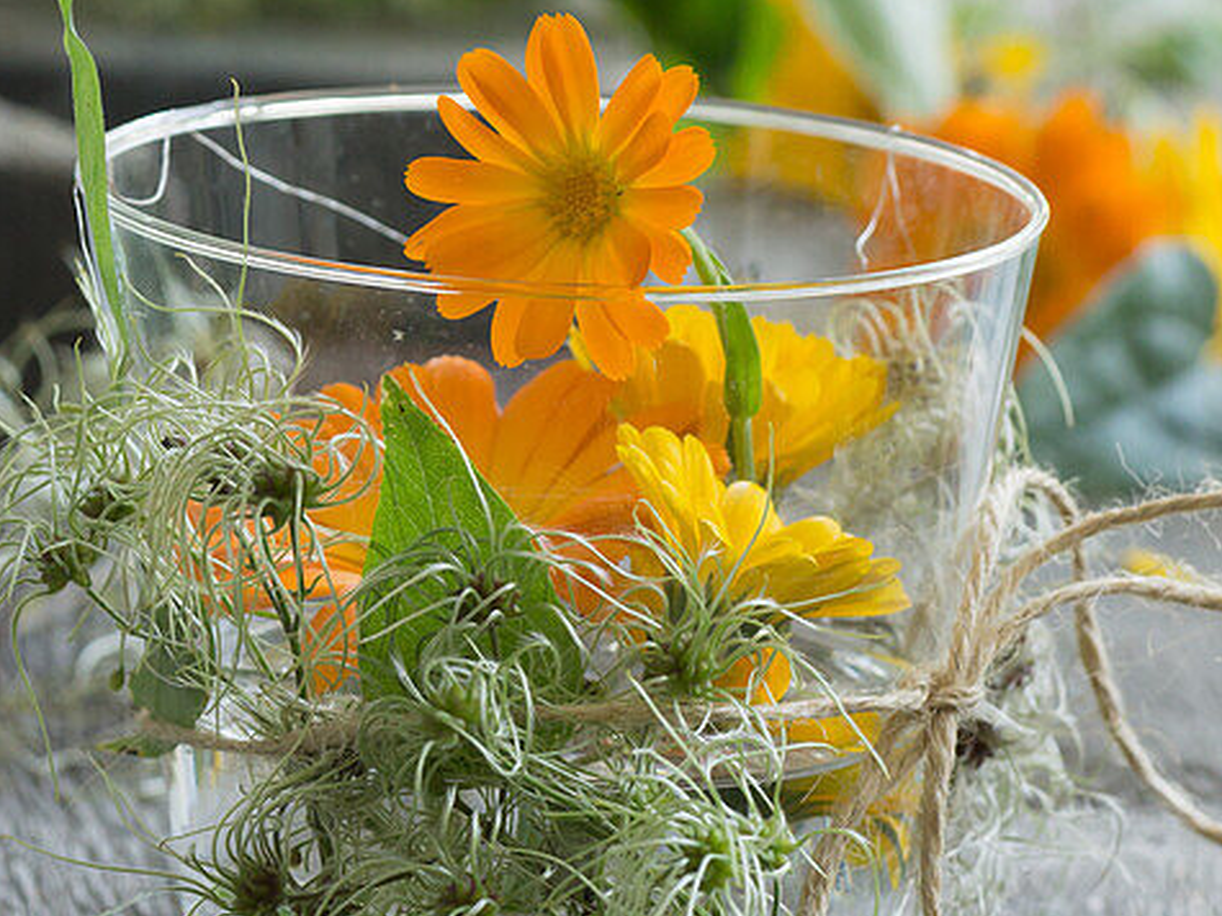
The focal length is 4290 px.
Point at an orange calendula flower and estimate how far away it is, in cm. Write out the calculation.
Position in the image: (500, 448)
Endpoints: (227, 567), (613, 425)
Apparent size = √((613 - 227)² + (567 - 425)²) = 411 px
True size ≈ 3.9 cm
Distance = focal length · true size / apparent size = 4290 · 3.9 / 411 = 40.7 cm
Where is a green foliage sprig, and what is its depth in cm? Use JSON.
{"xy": [418, 773], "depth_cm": 39.5}
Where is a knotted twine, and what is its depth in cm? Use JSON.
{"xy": [937, 752], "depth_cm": 41.5}
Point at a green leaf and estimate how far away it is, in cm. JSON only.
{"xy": [86, 145], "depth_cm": 40.3}
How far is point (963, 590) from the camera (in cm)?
42.4
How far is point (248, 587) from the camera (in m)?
0.405
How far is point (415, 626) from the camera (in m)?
0.399
